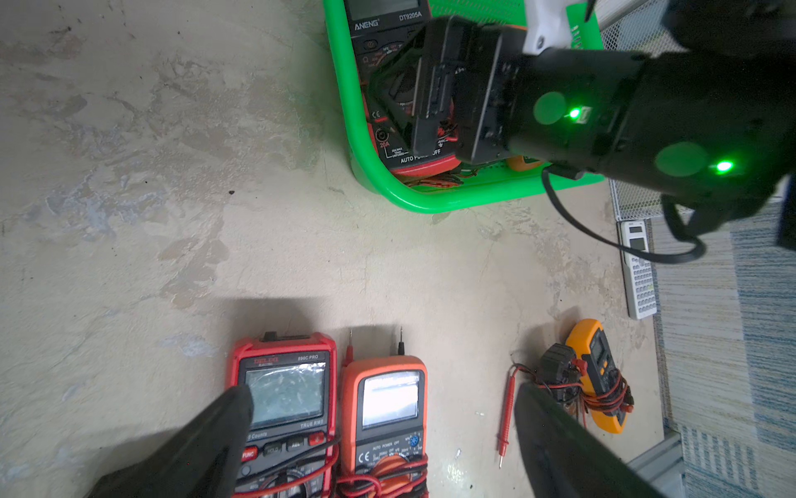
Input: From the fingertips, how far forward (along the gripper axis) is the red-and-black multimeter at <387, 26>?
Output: 22 centimetres.
